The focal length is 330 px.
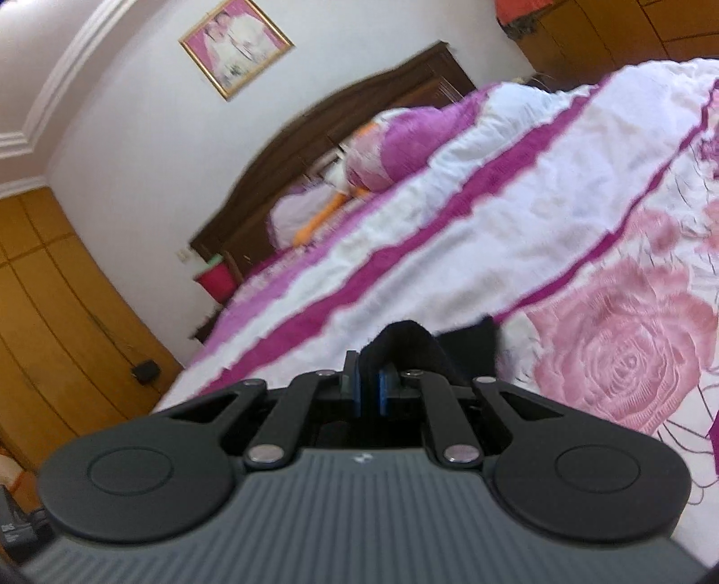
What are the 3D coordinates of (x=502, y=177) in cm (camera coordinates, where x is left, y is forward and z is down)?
(-19.0, 42.0, -13.9)

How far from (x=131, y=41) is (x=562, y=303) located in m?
2.93

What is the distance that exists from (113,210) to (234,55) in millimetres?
1481

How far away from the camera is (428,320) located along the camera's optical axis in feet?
0.92

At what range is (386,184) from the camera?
101.0 centimetres

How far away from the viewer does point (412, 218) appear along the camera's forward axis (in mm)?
572

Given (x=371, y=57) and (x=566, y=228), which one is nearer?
(x=566, y=228)

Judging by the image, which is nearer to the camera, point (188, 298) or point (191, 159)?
point (191, 159)

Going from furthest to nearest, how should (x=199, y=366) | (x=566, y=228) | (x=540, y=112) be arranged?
1. (x=199, y=366)
2. (x=540, y=112)
3. (x=566, y=228)

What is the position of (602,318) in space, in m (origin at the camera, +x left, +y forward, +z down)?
(-0.135, 0.154, 0.023)

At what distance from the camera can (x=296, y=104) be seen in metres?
1.84

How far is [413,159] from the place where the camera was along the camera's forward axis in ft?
2.87

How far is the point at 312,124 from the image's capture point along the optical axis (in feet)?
6.06

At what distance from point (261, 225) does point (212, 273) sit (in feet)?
1.44

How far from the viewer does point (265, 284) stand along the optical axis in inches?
56.20

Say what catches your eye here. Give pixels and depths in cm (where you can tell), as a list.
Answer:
- black garment (406, 339)
- dark wooden headboard (337, 117): 183.5 cm

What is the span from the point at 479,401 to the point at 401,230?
1.667ft

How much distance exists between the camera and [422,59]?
169.5cm
